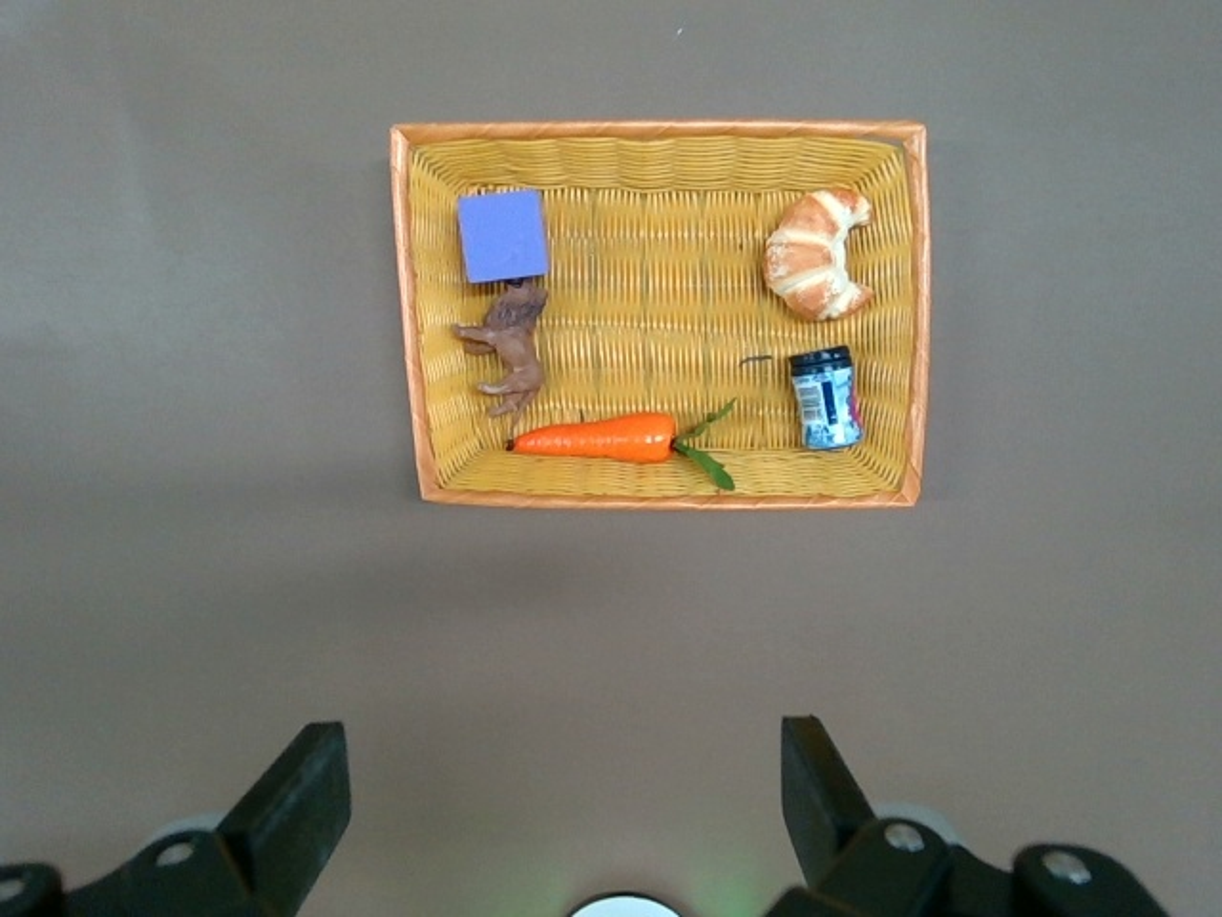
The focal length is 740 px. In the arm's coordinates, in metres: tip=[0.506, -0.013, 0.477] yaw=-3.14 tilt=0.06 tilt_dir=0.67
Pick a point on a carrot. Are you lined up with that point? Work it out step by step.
Carrot: at (642, 438)
Where the gripper would land: (622, 451)
Gap right in the picture ≈ 0.016 m
Gap up in the picture ≈ 0.011 m
Picture right, in the arm's axes = (cos(yaw), sin(yaw)) = (cos(-3.14), sin(-3.14)) = (-1.000, -0.002)
Picture up, in the arm's axes = (-sin(yaw), cos(yaw)) = (0.002, -1.000)
Move = gap right × picture right + gap up × picture up = 0.016 × (-1.000, -0.002) + 0.011 × (0.002, -1.000) = (-0.016, -0.011) m
Goal = tip + move = (0.506, -0.013) + (-0.016, -0.011) = (0.490, -0.024) m
Length of the move = √((-0.016)² + (-0.011)²) = 0.019 m
Lined up (within 0.02 m)? 0.019 < 0.02, so yes
